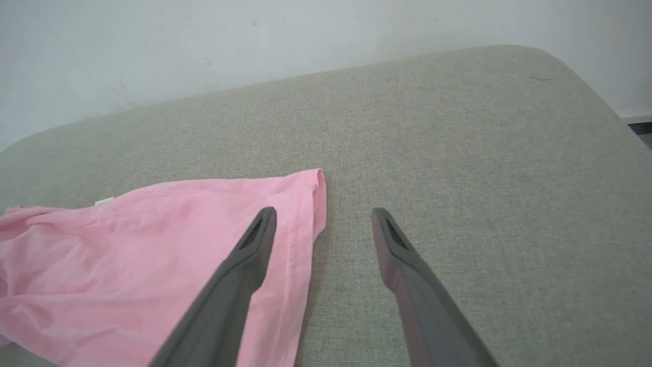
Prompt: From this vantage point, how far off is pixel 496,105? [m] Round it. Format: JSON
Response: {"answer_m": 0.27}

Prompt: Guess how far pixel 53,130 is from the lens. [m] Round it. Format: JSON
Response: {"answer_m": 0.48}

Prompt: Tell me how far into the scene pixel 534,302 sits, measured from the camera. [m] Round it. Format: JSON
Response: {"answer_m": 0.15}

